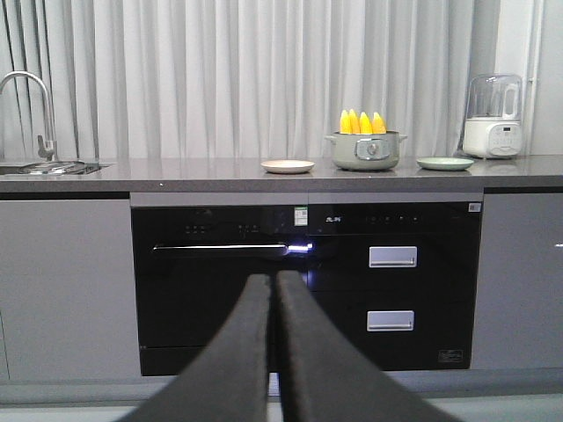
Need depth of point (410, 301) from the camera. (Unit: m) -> 1.485
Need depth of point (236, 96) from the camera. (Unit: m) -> 2.002
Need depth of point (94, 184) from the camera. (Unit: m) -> 1.372
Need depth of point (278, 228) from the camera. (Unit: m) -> 1.414
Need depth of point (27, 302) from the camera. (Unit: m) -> 1.425
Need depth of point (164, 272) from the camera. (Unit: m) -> 1.431
